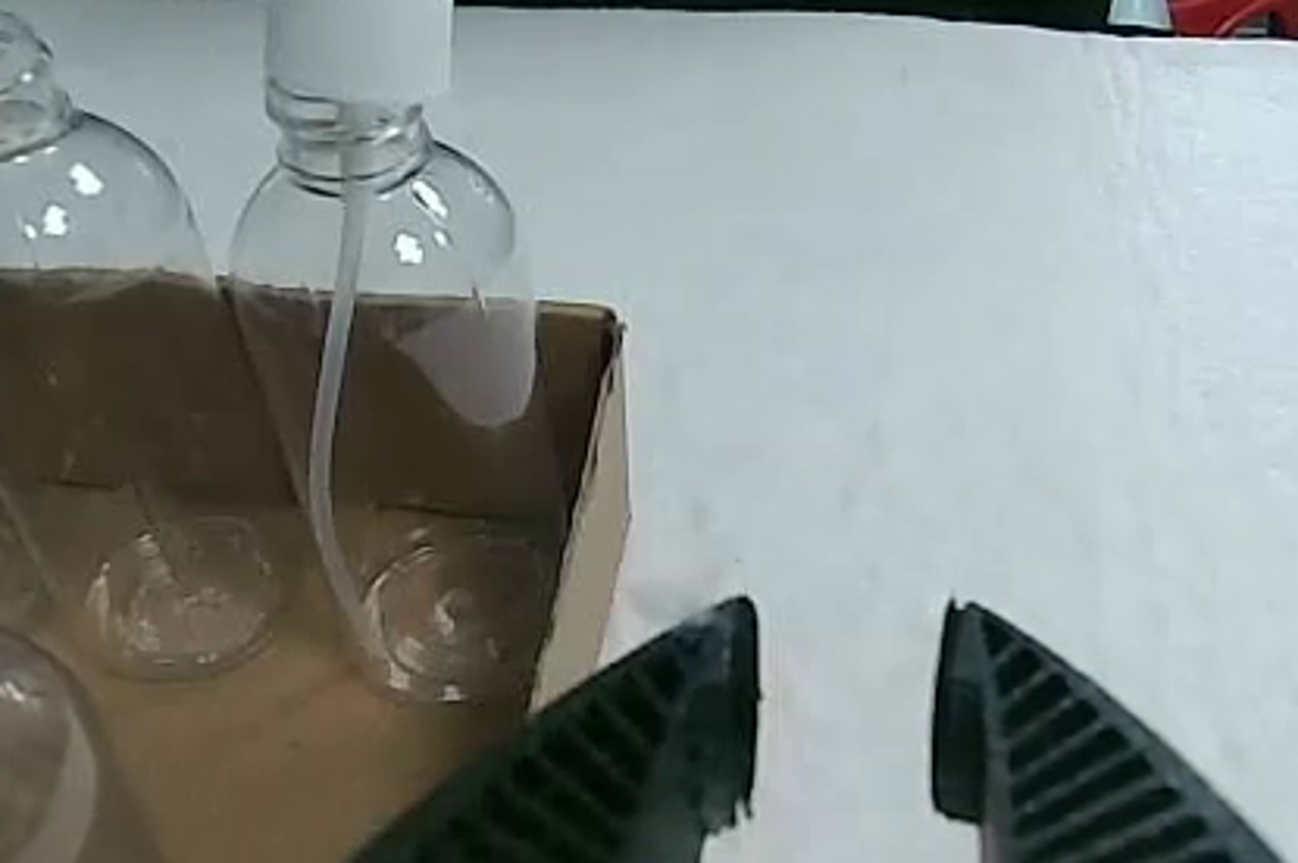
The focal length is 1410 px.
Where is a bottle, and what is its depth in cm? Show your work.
Location: (395, 376)
Endpoints: (237, 240), (506, 197)
Apparent size = √((506 − 237)² + (240 − 197)²) = 272 px
Real size ≈ 4.4 cm
Distance from the camera = focal length × real size / apparent size = 1410 × 4.4 / 272 = 22.8 cm
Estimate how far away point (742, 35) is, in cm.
54.7
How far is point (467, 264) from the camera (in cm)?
23.7
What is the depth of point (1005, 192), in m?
0.468
